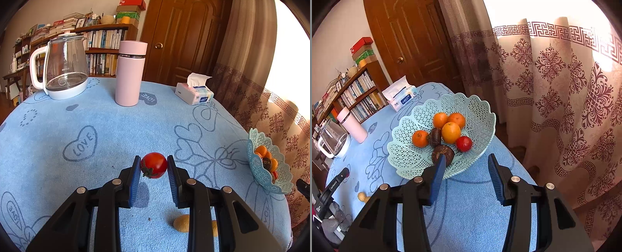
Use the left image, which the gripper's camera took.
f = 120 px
Question: what is distance of the blue tablecloth located at (108, 132) to the camera
Answer: about 8.2 inches

Question: Next, the distance between the pink flask located at (131, 73) and the blue tablecloth located at (108, 132).
Answer: about 5.4 inches

Question: The red tomato located at (154, 164) — depth?
Answer: about 4.3 inches

Question: In terms of depth, which comes first from the camera: the tissue pack located at (194, 93) or the pink flask located at (131, 73)?
Answer: the pink flask

Question: Range to the spot at (123, 49)?
Answer: about 8.2 inches

